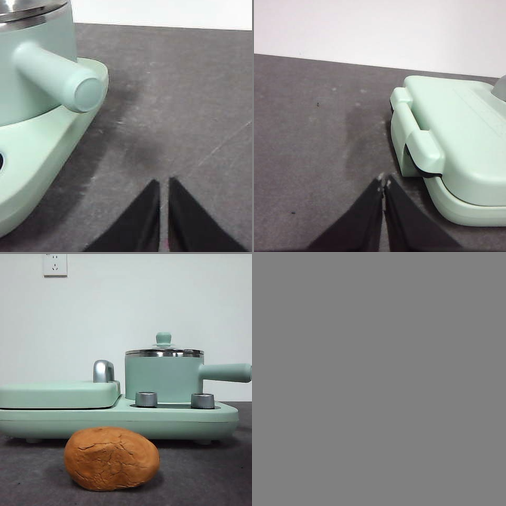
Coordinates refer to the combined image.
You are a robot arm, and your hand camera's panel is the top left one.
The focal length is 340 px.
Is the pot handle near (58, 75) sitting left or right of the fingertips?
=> Left.
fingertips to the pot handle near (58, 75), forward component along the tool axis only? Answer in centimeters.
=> 12.0 centimeters.
